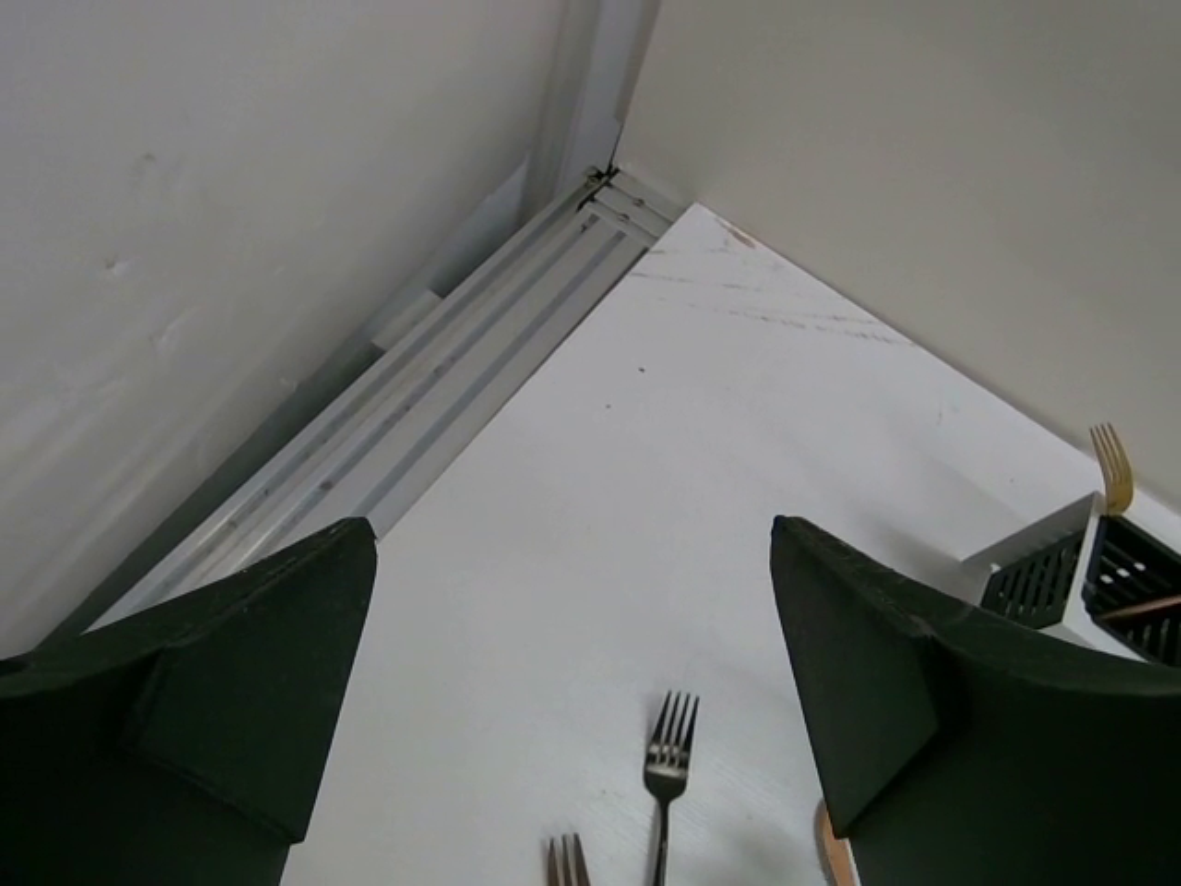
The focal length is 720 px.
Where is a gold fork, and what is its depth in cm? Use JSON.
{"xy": [1109, 464], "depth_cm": 42.6}
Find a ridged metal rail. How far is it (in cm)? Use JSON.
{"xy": [460, 395], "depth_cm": 53.9}
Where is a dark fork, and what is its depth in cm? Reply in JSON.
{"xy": [665, 776], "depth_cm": 42.4}
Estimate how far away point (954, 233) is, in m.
0.582
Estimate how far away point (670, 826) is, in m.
0.414
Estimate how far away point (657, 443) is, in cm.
54.3
